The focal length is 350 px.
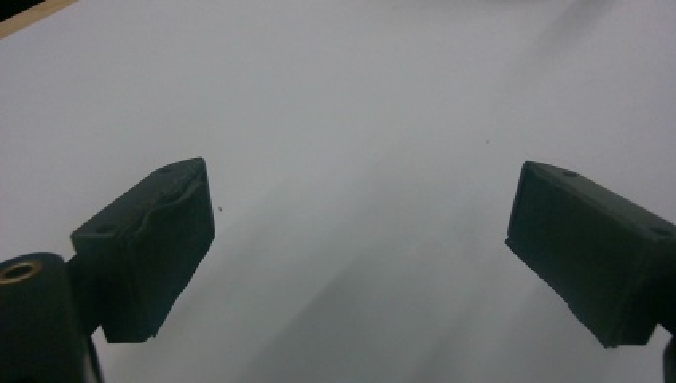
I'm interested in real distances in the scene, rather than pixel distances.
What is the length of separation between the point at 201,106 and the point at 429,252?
149mm

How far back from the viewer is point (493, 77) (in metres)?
0.178

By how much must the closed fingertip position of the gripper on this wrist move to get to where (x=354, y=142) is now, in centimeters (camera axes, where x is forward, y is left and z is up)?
(5.8, -0.3, 1.9)

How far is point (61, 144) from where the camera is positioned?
0.196 meters

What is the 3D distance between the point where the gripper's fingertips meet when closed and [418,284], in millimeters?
48

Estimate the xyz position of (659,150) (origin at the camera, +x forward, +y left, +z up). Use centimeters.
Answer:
(14.1, -13.1, 1.7)

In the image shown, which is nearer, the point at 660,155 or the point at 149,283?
the point at 149,283

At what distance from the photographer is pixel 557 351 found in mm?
106

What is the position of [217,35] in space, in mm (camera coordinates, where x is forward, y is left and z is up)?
(239, 84, 108)

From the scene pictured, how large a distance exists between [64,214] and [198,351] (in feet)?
0.343

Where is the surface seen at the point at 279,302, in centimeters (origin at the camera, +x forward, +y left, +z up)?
(12.7, 2.1, -4.1)

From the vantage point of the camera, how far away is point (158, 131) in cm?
19.0

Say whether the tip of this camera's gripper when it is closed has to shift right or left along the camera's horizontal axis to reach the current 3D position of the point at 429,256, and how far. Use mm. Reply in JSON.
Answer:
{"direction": "right", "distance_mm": 30}

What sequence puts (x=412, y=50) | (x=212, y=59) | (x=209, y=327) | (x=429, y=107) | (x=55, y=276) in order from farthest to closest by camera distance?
1. (x=212, y=59)
2. (x=412, y=50)
3. (x=429, y=107)
4. (x=209, y=327)
5. (x=55, y=276)

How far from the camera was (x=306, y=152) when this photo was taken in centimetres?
16.7

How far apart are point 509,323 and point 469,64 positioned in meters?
0.134

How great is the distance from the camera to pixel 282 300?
5.01 inches

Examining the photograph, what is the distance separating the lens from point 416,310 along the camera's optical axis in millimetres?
119

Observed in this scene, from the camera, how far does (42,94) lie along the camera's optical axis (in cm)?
22.8

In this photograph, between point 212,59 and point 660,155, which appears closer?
point 660,155

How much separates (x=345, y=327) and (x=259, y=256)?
0.147ft

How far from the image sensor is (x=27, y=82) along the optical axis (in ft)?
0.787

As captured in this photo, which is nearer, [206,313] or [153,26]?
[206,313]

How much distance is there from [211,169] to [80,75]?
0.149 metres

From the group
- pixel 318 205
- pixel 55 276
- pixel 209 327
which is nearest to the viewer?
pixel 55 276

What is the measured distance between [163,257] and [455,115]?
5.58 inches

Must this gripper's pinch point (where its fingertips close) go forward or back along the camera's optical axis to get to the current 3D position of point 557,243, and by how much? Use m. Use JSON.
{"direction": "back", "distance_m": 0.028}
